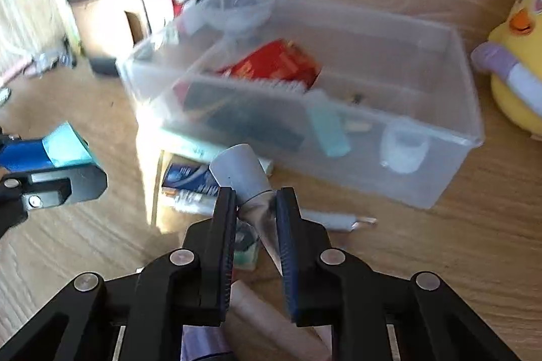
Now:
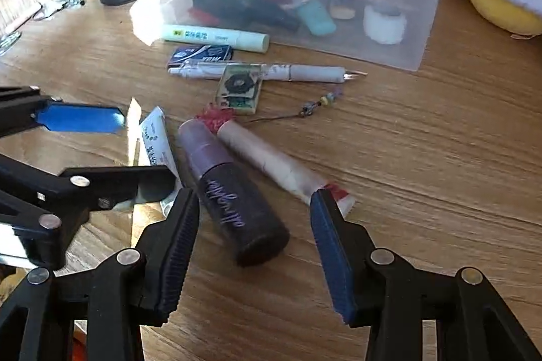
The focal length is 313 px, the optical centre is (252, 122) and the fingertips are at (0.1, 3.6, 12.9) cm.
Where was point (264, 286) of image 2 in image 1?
out of view
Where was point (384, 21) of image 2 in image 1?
[404, 150]
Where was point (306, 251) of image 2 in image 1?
out of view
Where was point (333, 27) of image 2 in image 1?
[346, 148]
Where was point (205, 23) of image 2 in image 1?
[203, 134]
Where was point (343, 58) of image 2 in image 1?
[355, 192]
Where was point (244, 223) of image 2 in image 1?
out of view
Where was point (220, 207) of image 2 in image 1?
out of view
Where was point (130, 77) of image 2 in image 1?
[121, 194]
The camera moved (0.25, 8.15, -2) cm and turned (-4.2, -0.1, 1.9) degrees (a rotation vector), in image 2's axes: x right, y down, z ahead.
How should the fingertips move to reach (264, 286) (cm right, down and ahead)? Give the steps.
Same point in image 1: out of view, so can't triangulate
Depth by eye ≈ 12.4 cm
Right of the camera ≈ 0.5 cm
Down from the camera ≈ 7.2 cm
Offset = (right, down, depth) − fingertips = (0.5, 7.2, 12.4) − (0.1, 3.6, 12.9) = (0.4, 3.6, -0.5) cm
Between the fingers? no
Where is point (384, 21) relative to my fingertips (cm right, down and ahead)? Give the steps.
Same point in image 1: (404, 150)
Lens distortion: too large to triangulate
Depth by eye ≈ 19.5 cm
Right of the camera ≈ 9.2 cm
Down from the camera ≈ -7.0 cm
Offset = (right, down, depth) − fingertips = (9.2, -7.0, 19.5) − (0.1, 3.6, 12.9) = (9.1, -10.6, 6.6) cm
Between the fingers? no
